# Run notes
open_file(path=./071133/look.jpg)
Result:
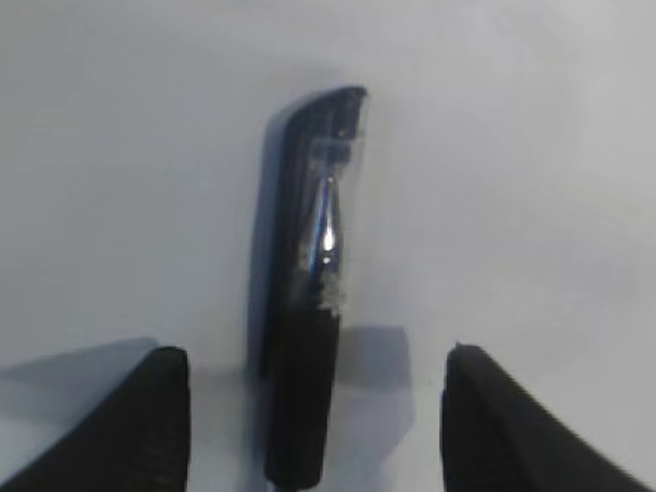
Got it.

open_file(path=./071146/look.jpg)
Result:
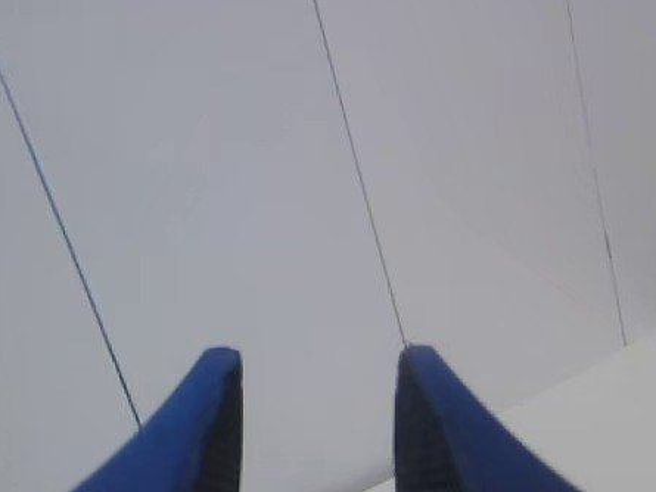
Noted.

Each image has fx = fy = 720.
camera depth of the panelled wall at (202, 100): 0.910m
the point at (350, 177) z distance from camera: 1.015m
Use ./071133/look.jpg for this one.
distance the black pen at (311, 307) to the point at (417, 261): 0.024m
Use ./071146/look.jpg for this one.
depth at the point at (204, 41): 0.893m
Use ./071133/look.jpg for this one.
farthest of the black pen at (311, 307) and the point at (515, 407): the black pen at (311, 307)
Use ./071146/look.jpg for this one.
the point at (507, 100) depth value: 1.089m
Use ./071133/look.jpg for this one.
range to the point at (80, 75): 0.113m
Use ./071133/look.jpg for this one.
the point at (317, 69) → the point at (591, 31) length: 0.050m
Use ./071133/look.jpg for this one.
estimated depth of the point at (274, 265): 0.123m
